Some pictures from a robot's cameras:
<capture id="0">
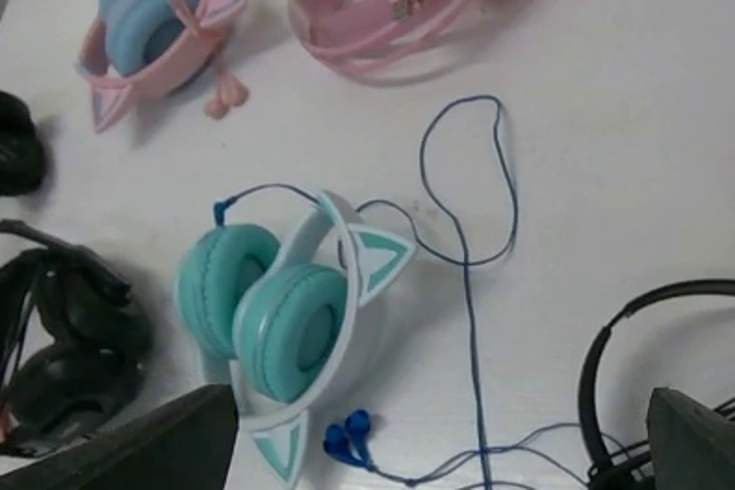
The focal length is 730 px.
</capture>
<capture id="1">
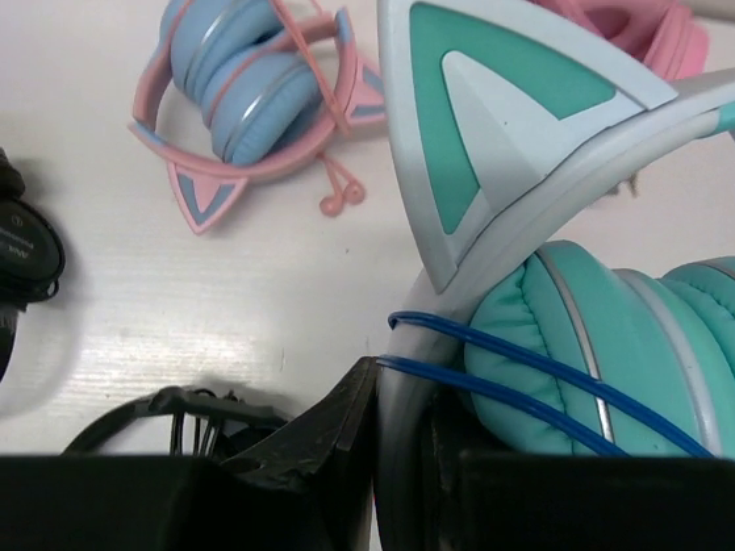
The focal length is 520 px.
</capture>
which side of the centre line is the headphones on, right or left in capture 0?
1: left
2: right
1
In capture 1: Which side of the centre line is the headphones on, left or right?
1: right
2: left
1
